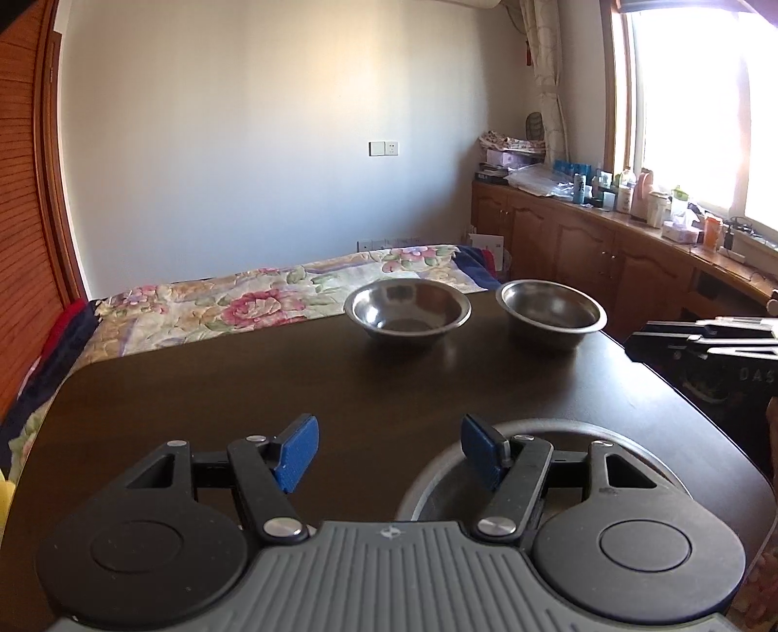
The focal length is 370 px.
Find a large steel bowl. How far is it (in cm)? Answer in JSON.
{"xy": [398, 310], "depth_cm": 42.5}
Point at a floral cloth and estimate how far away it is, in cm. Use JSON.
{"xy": [150, 317], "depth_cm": 97.2}
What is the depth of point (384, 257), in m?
1.36
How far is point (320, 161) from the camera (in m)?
1.79
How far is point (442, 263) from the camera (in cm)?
132.7
